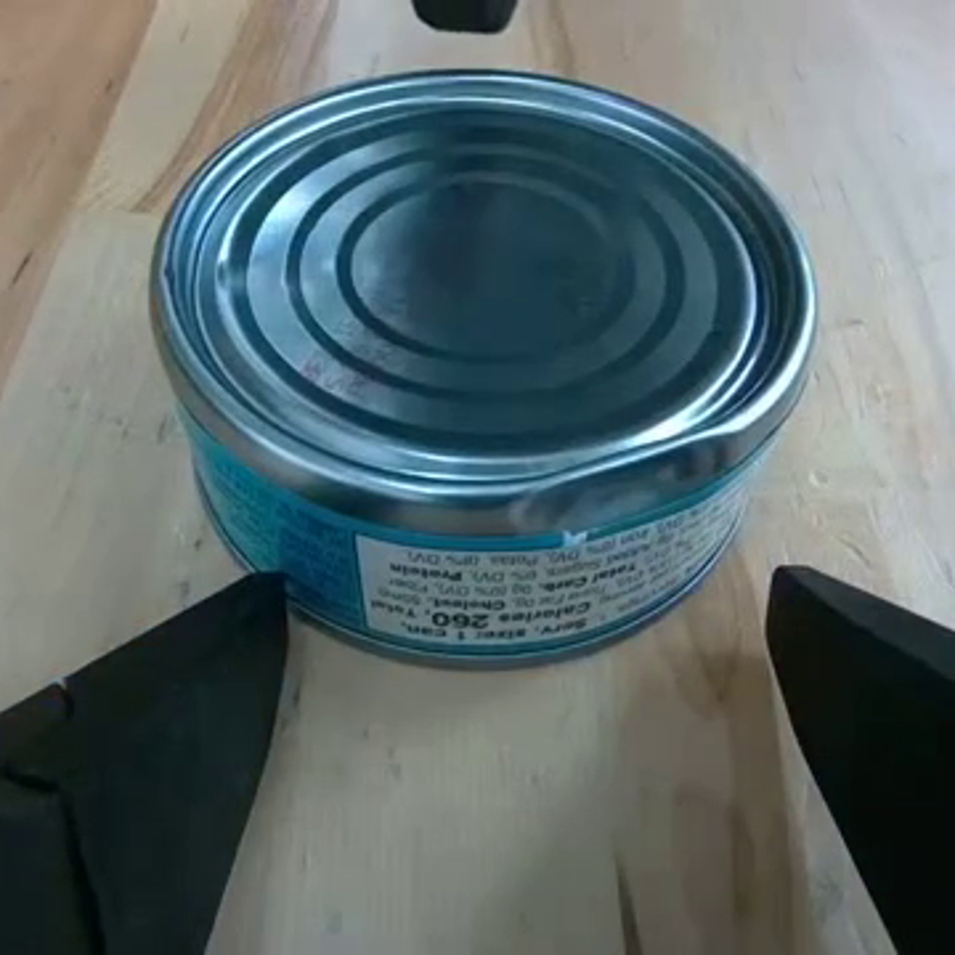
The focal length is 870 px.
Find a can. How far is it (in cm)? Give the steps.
Pixel: (484, 319)
Edge pixels: (168, 368), (805, 368)
Apparent size = 805 − 168 = 637 px
Physical size ≈ 7.2 cm
Depth = focal length × physical size / apparent size = 870 × 7.2 / 637 = 9.8 cm
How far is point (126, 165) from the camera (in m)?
0.173
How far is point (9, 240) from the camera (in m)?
0.157
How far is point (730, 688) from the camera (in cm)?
11.1
